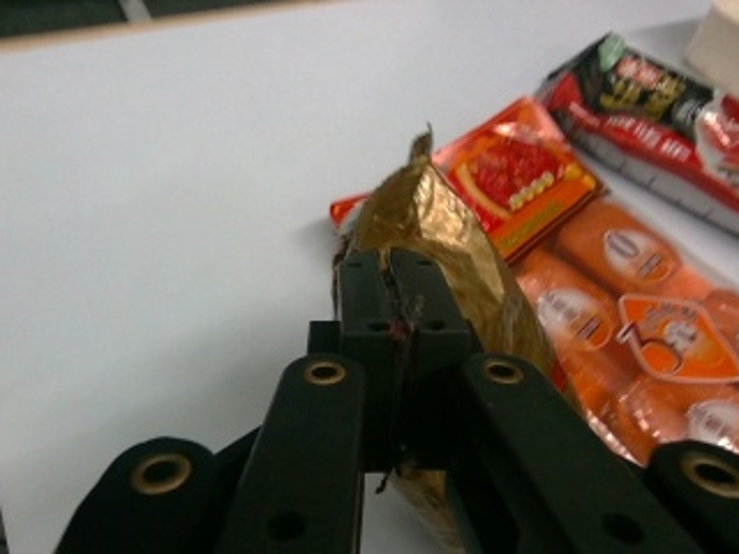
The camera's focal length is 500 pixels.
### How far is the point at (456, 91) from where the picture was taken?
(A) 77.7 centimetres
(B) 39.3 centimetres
(B) 39.3 centimetres

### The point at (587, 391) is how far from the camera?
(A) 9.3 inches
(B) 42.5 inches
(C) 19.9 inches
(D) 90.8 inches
(A) 9.3 inches

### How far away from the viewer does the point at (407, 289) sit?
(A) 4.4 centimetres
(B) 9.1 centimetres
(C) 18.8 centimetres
(B) 9.1 centimetres

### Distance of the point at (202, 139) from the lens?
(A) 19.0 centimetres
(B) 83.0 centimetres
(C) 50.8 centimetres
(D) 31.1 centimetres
(D) 31.1 centimetres

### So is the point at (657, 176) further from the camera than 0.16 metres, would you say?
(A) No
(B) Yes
(B) Yes

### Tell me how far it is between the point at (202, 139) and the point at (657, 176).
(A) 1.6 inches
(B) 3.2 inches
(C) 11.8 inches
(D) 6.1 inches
(C) 11.8 inches

